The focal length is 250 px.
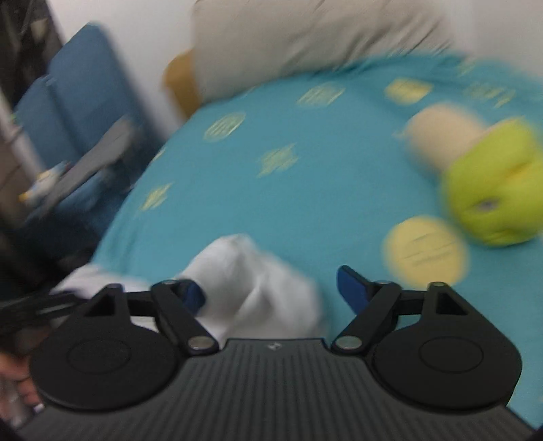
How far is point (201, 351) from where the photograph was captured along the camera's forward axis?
0.054 m

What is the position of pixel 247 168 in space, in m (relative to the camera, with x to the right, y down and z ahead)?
(-0.037, -0.057, 0.336)

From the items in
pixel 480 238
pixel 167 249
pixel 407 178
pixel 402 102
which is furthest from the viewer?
pixel 402 102

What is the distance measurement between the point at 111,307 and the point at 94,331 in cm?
2.6

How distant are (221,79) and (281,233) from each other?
52.9cm

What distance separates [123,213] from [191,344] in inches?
15.99

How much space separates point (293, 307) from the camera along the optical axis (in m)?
0.140

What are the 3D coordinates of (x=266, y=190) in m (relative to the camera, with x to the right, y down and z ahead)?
(-0.010, -0.023, 0.289)

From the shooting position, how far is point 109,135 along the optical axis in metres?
0.724

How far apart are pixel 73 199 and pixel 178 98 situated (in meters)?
0.458

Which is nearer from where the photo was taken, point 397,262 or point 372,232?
point 397,262

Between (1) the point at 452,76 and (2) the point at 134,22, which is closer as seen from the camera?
(1) the point at 452,76

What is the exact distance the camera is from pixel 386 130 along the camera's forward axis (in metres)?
0.307

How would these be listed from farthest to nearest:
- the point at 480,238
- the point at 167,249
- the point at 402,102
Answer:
the point at 402,102 > the point at 167,249 > the point at 480,238

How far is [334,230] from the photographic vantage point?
0.725ft

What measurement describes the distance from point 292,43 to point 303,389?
627mm

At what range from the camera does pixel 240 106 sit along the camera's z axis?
20.69 inches

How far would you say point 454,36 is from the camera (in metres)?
0.559

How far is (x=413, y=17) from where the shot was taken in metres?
0.403

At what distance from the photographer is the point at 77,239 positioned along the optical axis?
0.697m

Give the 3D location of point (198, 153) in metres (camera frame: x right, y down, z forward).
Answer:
(-0.137, -0.102, 0.425)

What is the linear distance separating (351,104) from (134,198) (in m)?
0.412

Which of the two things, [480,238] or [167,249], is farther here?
[167,249]
